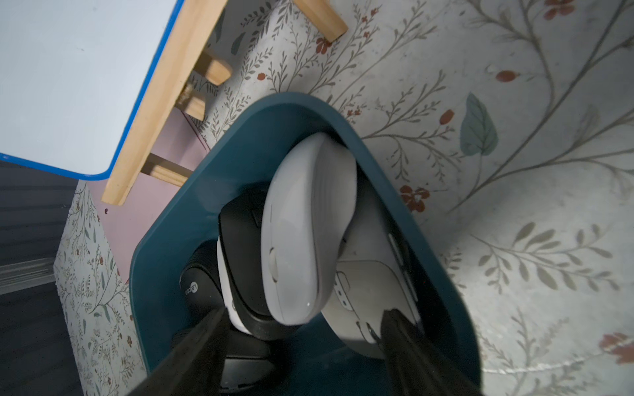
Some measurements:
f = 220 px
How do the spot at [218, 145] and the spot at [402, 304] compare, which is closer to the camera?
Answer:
spot at [402, 304]
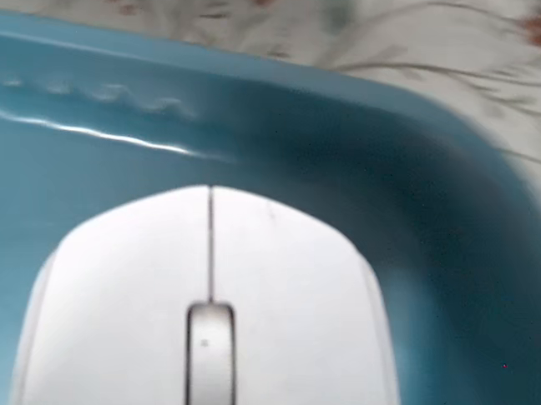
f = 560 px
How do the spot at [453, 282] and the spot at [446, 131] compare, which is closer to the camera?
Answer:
spot at [446, 131]
